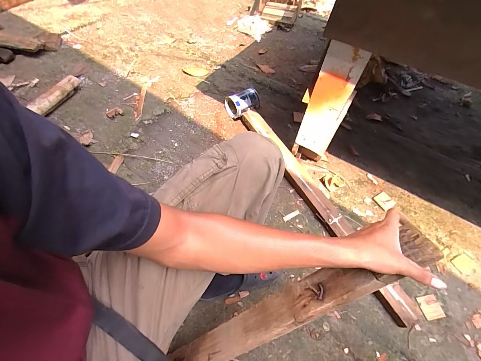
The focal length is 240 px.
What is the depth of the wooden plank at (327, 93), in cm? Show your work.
Edge pixels: (352, 46), (308, 158)
Real size ~ 37.5 cm
Size in the image = sqrt((352 - 308)**2 + (158 - 46)**2) = 120 px
Depth = focal length * real size / size in the image = 240 * 37.5 / 120 = 75.0 cm
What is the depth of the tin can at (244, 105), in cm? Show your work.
Edge pixels: (225, 110), (259, 97)
Real size ~ 16.7 cm
Size in the image = sqrt((259 - 225)**2 + (110 - 97)**2) = 36 px
Depth = focal length * real size / size in the image = 240 * 16.7 / 36 = 111.3 cm
